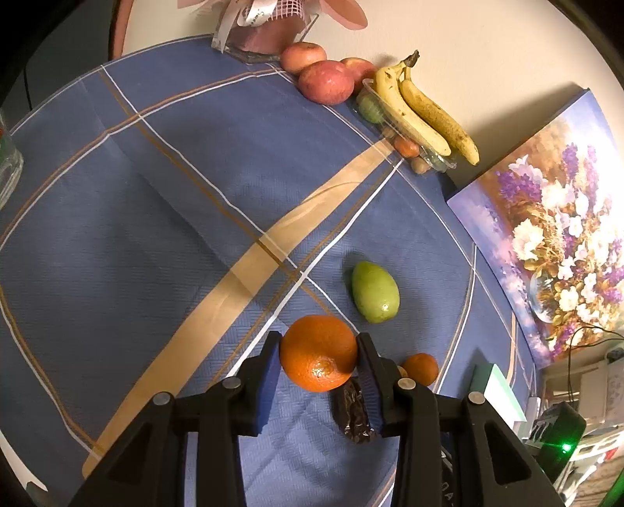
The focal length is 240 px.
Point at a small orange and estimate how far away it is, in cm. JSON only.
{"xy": [317, 347], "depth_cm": 9.8}
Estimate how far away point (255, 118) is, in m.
0.214
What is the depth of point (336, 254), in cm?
20.7
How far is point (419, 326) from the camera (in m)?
0.230
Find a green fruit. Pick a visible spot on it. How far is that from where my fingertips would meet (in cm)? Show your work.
Where the fingertips would meet: pixel (315, 336), depth ≈ 13.1 cm
Green fruit: pixel (375, 291), depth ≈ 17.9 cm
Ahead = object depth - fingertip depth = 17.9 - 13.1 = 4.8 cm
Right of the fingertips ≈ 4.6 cm
Down from the fingertips ≈ -2.1 cm
Total distance = √(ahead² + right² + down²) = √(4.8² + 4.6² + (-2.1)²) = 7.0 cm
